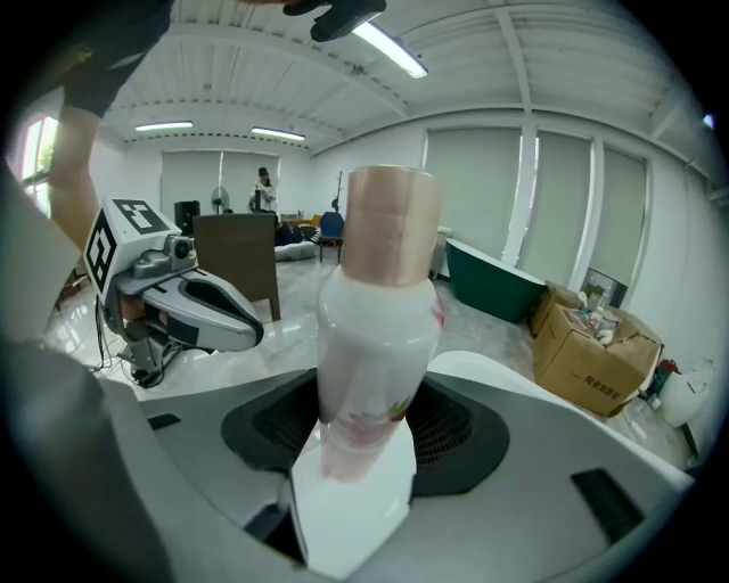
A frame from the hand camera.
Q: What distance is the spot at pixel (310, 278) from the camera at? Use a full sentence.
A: In camera coordinates, the spot at pixel (310, 278) has a depth of 203.2 cm.
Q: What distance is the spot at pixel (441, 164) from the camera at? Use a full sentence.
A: In camera coordinates, the spot at pixel (441, 164) has a depth of 221.6 cm.
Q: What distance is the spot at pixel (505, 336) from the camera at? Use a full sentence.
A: In camera coordinates, the spot at pixel (505, 336) has a depth of 130.1 cm.
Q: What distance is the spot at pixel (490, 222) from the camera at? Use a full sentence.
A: In camera coordinates, the spot at pixel (490, 222) has a depth of 196.9 cm.
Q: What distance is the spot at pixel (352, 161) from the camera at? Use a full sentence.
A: In camera coordinates, the spot at pixel (352, 161) has a depth of 335.0 cm.
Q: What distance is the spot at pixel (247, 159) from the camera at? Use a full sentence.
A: In camera coordinates, the spot at pixel (247, 159) has a depth of 353.3 cm.
